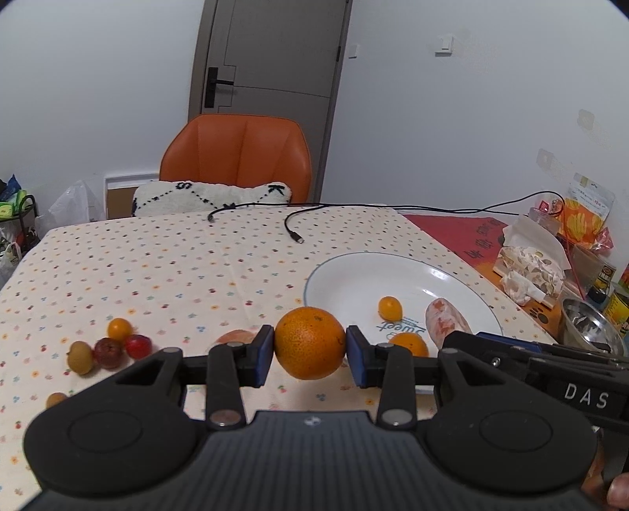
In this image, the depth of pixel (x=529, y=331) is roughly 0.308 m.
In this image, the depth of pixel (x=194, y=196) is roughly 0.769 m.
In this image, the depth of pixel (x=95, y=121) is roughly 1.127 m.
In this image, the depth of the plate @ (x=353, y=275) is roughly 0.332 m.
In this image, the depth of pixel (x=376, y=263) is roughly 0.348 m.
In this image, the depth of pixel (x=282, y=172) is roughly 0.860 m.
Pixel (x=397, y=102) appears at a camera distance of 1.201 m.
Measured from the camera, pixel (x=412, y=47) is 1.023 m away.
